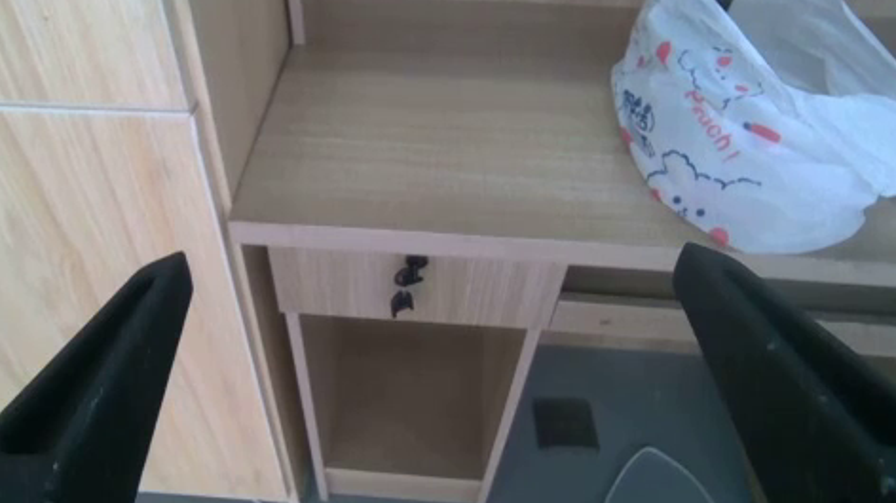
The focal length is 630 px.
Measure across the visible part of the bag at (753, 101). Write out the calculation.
Physical size ≈ 25.2 cm
Edges: (650, 187), (854, 17)
Apparent size = √((854 − 650)² + (187 − 17)²) = 266 px
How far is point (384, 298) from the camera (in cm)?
61.6
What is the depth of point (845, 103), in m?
0.46
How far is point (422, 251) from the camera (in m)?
0.55
